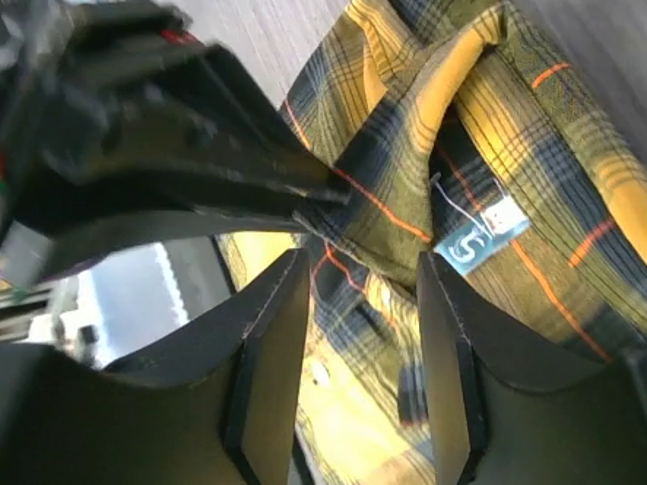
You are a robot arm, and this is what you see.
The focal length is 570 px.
The shirt at (x=545, y=165) sits 80 millimetres from the gripper's fingertips.
